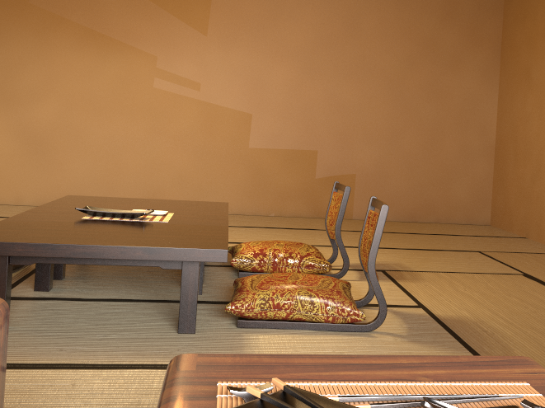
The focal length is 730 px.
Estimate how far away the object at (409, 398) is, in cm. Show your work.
Endpoints: (329, 398), (519, 396)
Actual size ≈ 22.5 cm
Size in the image = sqrt((519 - 329)^2 + (398 - 396)^2) = 190 px
Depth = focal length * actual size / size in the image = 730 * 22.5 / 190 = 86.4 cm
